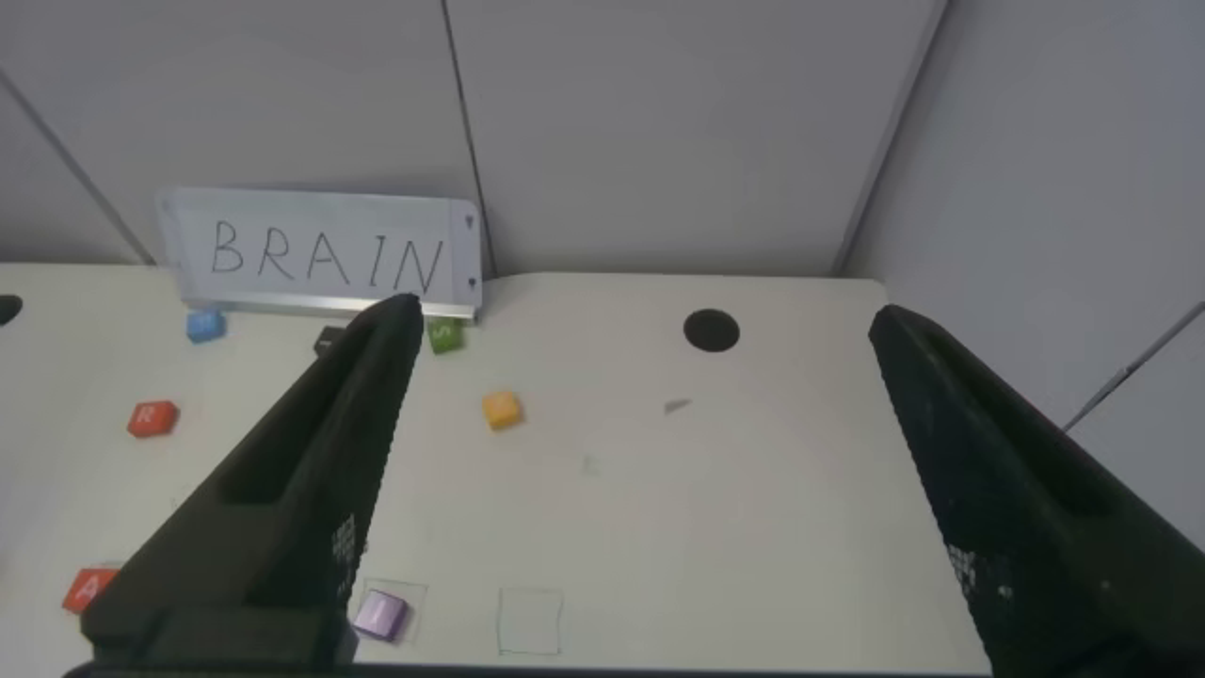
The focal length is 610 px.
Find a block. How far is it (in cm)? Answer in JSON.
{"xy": [153, 420], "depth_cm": 56.6}
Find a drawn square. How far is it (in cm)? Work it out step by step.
Location: (530, 605)
Opposite edges: (497, 619), (558, 622)
Span in the image = sqrt((558 - 497)**2 + (622 - 619)**2) = 61 px
Real span ~ 4.7 cm
Distance = focal length * real span / span in the image = 610 * 4.7 / 61 = 47.0 cm
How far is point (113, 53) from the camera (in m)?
0.525
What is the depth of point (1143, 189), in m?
0.356
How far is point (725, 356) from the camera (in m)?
0.626
